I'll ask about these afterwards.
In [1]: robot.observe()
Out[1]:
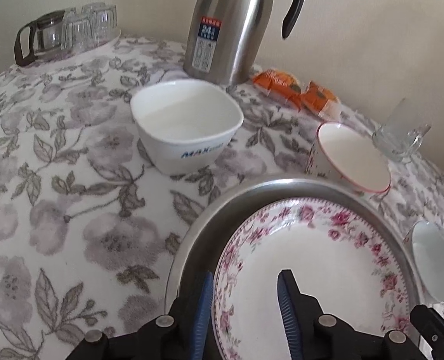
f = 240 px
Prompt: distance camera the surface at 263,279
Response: 172 millimeters

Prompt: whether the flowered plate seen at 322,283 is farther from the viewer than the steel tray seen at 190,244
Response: yes

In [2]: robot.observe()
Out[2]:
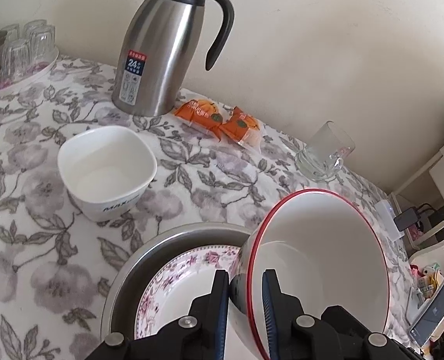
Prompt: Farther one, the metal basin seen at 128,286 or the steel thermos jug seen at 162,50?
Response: the steel thermos jug

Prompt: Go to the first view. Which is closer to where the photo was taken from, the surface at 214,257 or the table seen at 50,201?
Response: the surface at 214,257

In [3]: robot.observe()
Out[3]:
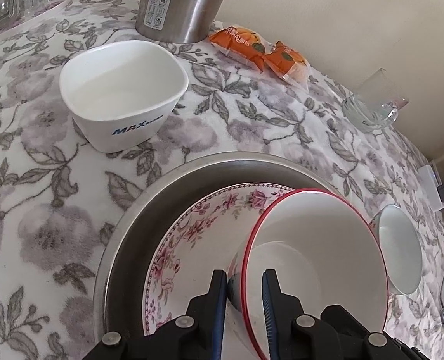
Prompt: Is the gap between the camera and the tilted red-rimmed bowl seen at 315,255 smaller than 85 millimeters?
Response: no

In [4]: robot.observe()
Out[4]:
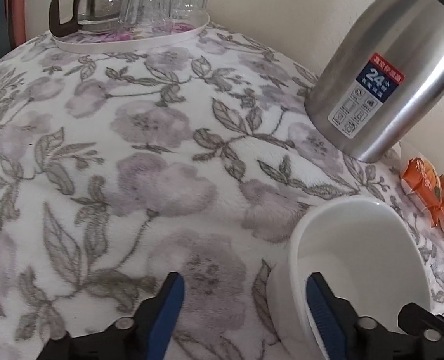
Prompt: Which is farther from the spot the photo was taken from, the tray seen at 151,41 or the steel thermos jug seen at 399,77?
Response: the tray

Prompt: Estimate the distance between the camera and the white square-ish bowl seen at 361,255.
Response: 153 millimeters

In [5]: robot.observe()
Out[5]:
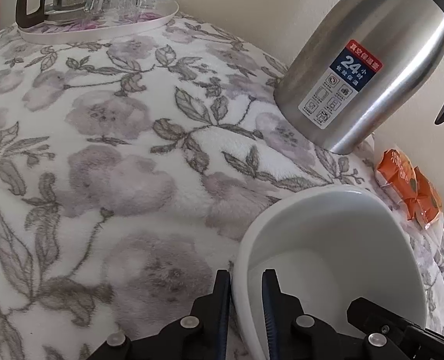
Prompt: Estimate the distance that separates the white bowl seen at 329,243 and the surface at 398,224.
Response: 48 millimeters

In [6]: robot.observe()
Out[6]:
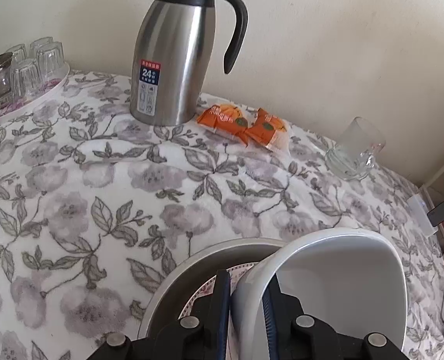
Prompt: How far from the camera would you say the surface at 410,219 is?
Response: 443 millimeters

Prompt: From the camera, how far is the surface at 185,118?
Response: 418 millimeters

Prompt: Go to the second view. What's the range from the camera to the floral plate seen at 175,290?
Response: 207 millimeters

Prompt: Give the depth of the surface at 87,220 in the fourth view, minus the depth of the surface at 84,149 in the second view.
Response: -122 millimeters

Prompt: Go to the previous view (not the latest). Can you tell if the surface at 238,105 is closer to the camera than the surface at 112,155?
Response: no

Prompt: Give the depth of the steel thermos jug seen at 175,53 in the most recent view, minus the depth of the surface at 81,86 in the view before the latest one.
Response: 132 millimeters

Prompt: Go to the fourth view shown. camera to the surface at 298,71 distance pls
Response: 339 millimeters

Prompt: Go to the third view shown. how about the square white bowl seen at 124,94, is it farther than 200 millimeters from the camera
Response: yes

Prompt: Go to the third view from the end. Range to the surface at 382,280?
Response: 134 millimeters

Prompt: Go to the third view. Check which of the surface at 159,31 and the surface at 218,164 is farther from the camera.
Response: the surface at 159,31

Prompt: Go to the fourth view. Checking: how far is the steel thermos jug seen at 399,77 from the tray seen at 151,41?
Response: 296 millimeters

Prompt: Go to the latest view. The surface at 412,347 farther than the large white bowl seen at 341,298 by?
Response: 95 millimeters

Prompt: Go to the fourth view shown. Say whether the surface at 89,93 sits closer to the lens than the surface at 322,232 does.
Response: no

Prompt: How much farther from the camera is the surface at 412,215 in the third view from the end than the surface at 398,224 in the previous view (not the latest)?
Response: 117 millimeters

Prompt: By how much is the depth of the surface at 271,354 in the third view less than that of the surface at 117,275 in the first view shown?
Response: 117 millimeters

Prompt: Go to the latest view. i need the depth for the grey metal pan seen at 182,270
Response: 194 millimeters

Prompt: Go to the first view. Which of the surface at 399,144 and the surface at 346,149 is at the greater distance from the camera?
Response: the surface at 399,144

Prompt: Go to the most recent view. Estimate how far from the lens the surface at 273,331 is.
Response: 69 millimeters

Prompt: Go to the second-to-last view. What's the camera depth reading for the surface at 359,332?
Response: 123 millimeters

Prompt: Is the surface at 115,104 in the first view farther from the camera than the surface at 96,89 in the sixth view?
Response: no

